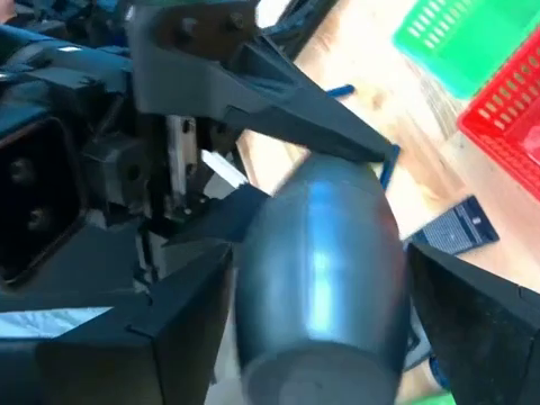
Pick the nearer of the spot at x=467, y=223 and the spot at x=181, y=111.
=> spot at x=181, y=111
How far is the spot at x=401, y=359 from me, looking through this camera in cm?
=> 6.8
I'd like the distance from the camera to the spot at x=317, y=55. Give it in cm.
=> 52.0
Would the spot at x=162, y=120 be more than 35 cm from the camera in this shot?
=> no
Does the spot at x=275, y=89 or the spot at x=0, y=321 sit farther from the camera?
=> spot at x=0, y=321
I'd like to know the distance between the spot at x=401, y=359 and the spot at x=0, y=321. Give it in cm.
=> 227.1
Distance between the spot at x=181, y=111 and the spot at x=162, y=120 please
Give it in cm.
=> 3.0
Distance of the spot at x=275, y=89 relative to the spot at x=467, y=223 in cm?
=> 27.1
